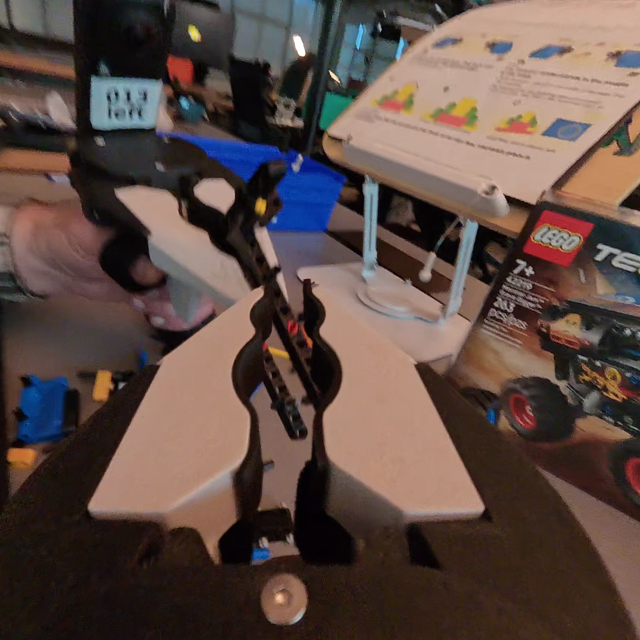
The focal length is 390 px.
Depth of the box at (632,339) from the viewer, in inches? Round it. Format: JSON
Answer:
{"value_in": 11}
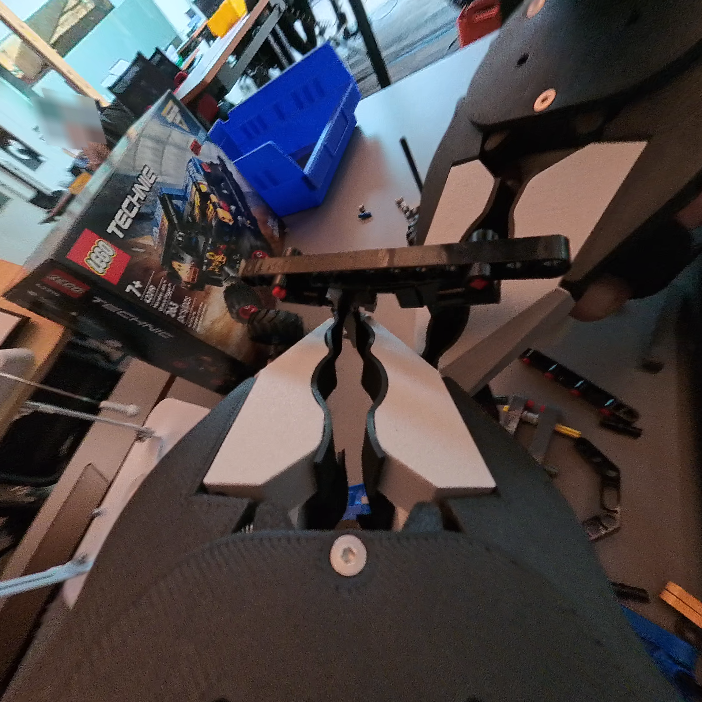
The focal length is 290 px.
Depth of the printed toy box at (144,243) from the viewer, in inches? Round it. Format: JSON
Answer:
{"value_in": 9}
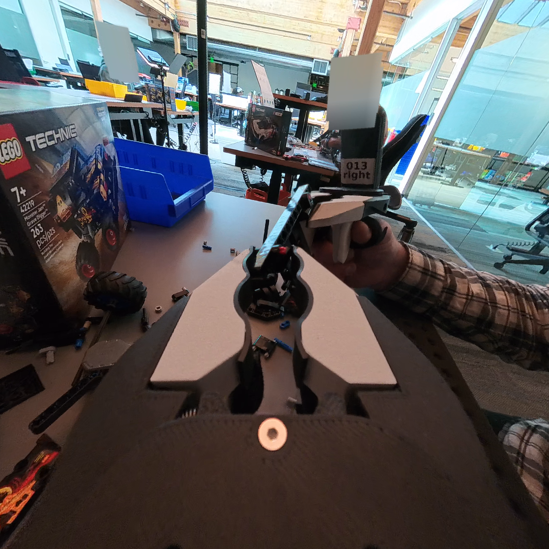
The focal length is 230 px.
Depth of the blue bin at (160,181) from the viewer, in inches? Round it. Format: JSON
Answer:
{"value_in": 15}
